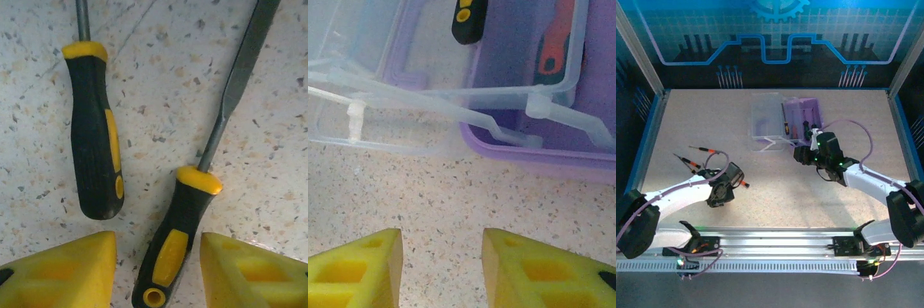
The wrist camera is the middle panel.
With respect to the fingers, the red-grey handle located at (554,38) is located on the right.
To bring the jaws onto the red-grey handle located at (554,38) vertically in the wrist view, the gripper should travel 47 mm up.
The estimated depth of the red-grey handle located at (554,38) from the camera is 187 mm.
